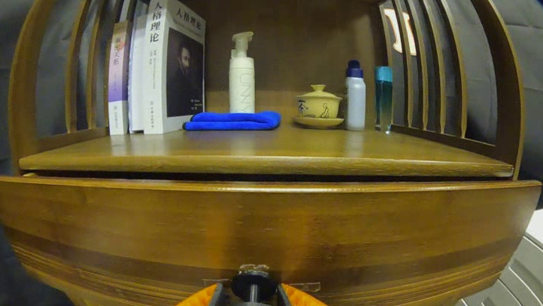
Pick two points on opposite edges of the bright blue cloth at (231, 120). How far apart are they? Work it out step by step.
True span: about 13.9 cm
Edges: (189, 121), (280, 120)
Apparent span = sqrt((280 - 189)^2 + (121 - 120)^2) = 91 px
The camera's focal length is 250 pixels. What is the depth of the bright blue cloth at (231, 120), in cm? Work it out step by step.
Distance from the camera = focal length * true span / apparent span = 250 * 13.9 / 91 = 38.2 cm
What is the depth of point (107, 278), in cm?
17.3
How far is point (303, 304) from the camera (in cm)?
11.8
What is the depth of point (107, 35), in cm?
28.8
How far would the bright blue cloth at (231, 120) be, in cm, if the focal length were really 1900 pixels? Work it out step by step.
Distance from the camera = focal length * true span / apparent span = 1900 * 13.9 / 91 = 290.2 cm
